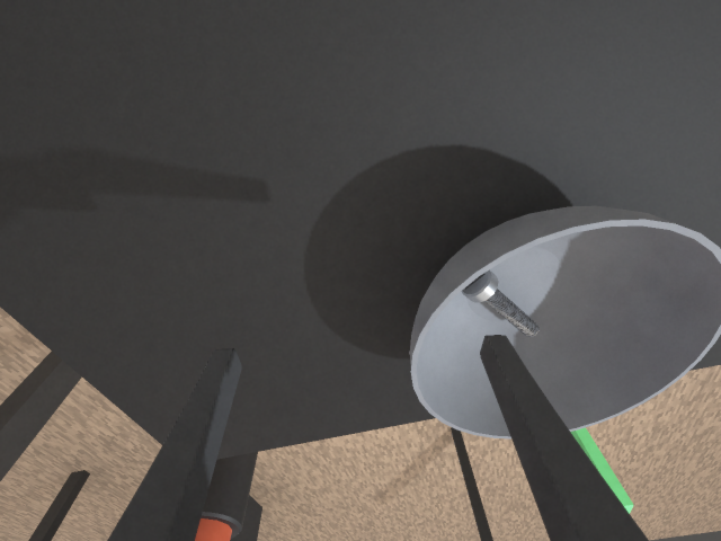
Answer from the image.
Sideways move to line up with the bowl @ (585,309), please. [inches] Count right as positive.
+6.5
Left or right: which way must the jaws travel to line up with the bolt @ (499,302)?
right
distance gripper fingertips→the spot at pixel (322,352)? [inches]
6.3
Looking down the gripper's axis, how far ahead of the tips is the bolt @ (499,302)? [inches]
3.1
